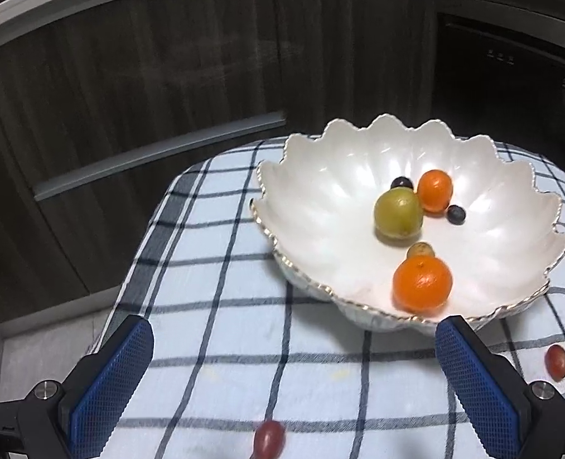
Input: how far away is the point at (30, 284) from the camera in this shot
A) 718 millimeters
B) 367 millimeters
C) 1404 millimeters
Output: A
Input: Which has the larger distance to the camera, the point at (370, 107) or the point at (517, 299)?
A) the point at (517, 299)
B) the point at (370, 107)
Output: B
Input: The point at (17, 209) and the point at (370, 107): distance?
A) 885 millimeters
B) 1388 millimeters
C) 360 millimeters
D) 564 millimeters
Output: A
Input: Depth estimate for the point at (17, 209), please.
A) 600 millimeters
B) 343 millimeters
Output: A
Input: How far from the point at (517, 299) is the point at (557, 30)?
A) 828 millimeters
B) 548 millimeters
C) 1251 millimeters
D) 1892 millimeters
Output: B
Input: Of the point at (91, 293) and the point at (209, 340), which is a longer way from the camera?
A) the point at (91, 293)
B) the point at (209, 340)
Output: A
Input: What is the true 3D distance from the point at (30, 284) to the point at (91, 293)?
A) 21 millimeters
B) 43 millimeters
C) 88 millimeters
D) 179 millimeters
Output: D
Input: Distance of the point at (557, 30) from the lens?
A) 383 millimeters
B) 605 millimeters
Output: A
